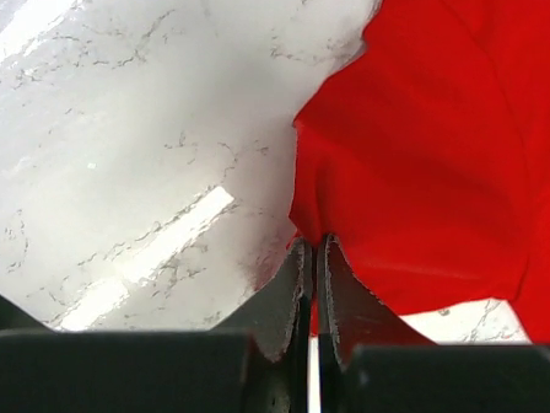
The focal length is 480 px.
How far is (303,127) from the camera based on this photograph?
212 millimetres

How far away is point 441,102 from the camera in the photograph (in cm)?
22.5

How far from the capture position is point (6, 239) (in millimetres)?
199

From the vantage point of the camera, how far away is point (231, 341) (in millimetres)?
35

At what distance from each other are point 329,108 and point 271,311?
14.2 cm

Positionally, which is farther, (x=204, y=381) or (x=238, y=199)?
(x=238, y=199)

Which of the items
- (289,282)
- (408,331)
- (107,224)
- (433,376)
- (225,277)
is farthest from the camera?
(225,277)

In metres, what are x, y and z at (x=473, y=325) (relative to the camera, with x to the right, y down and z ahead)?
(0.121, 0.072, 0.285)

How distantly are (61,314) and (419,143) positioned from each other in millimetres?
178

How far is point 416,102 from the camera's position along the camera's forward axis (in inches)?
8.71

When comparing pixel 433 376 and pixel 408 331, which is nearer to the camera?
pixel 433 376

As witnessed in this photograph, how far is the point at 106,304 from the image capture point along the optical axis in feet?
0.72

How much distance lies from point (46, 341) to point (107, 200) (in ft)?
0.58

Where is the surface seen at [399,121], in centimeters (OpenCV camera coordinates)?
(5.9, -4.0, 22.2)

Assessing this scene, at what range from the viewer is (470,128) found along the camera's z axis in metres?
0.23

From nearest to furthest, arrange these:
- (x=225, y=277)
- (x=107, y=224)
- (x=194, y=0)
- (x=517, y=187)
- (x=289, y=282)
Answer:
(x=289, y=282)
(x=194, y=0)
(x=107, y=224)
(x=225, y=277)
(x=517, y=187)

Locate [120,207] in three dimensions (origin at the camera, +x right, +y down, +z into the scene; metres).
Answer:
(-0.064, 0.000, 0.206)

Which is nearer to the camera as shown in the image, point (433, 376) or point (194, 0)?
point (433, 376)

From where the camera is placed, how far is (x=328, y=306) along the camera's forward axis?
3.64 inches

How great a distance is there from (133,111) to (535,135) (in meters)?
0.21

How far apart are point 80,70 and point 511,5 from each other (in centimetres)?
19.7

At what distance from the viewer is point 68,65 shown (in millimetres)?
183
